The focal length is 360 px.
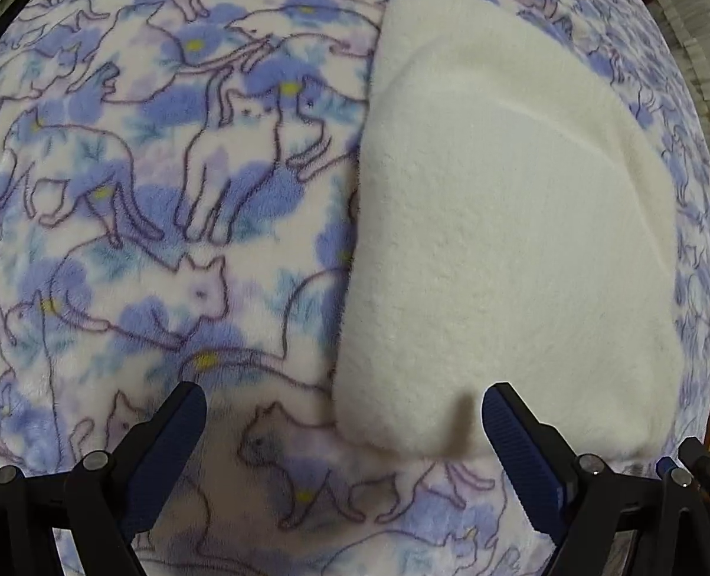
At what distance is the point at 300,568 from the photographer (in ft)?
0.57

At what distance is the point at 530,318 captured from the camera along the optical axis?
7.79 inches

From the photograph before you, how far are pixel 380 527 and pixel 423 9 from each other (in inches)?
15.12

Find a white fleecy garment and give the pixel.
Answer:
(507,219)

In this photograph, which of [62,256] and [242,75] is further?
[242,75]

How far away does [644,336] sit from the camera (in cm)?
23.0

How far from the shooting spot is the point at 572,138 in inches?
9.38

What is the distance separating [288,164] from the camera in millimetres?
218

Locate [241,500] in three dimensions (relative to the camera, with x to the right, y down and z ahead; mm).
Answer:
(-64, 122, 176)

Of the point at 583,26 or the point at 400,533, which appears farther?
the point at 583,26

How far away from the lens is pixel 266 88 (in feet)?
0.71

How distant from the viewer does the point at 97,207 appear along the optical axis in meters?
0.18

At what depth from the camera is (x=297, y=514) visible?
0.18 meters

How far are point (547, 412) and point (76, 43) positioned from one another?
1.437ft

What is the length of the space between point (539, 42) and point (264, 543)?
43.7 centimetres

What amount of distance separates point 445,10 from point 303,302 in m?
0.27

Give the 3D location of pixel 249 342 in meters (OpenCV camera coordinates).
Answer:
(-0.059, 0.030, 0.196)

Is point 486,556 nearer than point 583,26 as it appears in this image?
Yes
